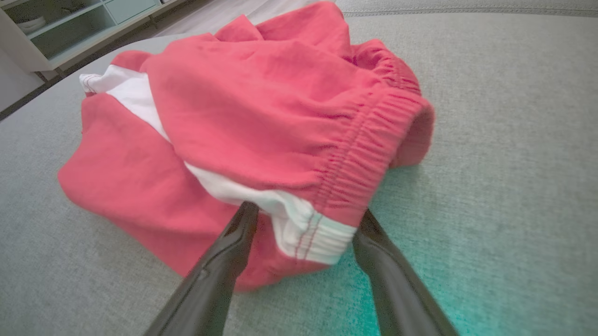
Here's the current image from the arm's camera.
Query: Work out how far the surface at x=536, y=221 is from the camera's viewpoint. Roughly is fine.
Result: About 10 cm.
Query: Of the two, the surface at x=293, y=86 and the surface at x=383, y=112, which is closest to the camera?
Result: The surface at x=383, y=112.
Query: I want the one farther from the camera, the surface at x=64, y=187 or the surface at x=250, y=114.
Result: The surface at x=64, y=187.
